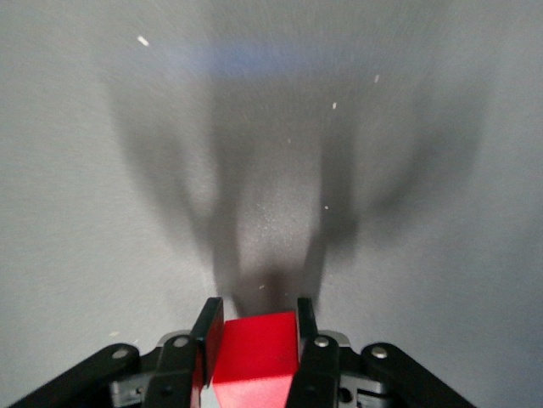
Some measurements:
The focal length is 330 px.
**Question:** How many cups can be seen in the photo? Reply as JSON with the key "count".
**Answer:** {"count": 0}

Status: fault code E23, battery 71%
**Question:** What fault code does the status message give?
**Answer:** The fault code is E23.

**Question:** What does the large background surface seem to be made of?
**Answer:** It looks like smooth grey metal or painted board, though the photo doesn't make it certain.

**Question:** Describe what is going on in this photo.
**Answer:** A black gripper at the bottom of the view has a red block between its two fingers. Behind it is a plain grey surface with soft dark shadows and a few small pale specks.

**Question:** Find the distance between the red cube at pixel (254, 348) and the camera. I need it in centimeters.
**Answer:** 13.9 centimetres

